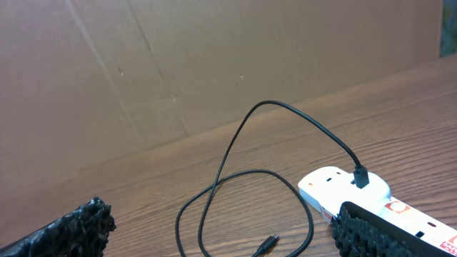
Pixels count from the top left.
<question>Please find the distance between the white power strip at pixel (327, 186) and the gripper's fingertips.
(A) 23.7 cm
(B) 16.5 cm
(C) 48.8 cm
(D) 34.0 cm</question>
<answer>A</answer>
